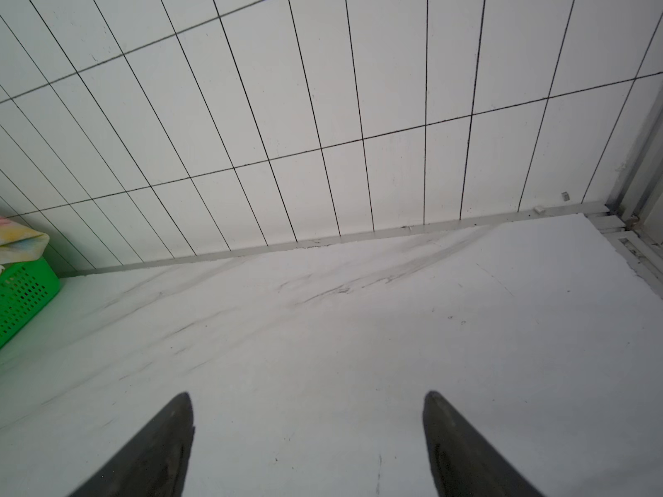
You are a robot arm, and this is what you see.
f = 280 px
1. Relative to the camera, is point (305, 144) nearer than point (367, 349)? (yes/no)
No.
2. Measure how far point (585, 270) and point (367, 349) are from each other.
About 254 millimetres.
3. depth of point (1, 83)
About 341 millimetres.
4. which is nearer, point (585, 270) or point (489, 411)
Point (489, 411).
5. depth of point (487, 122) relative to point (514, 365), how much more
About 73 millimetres.
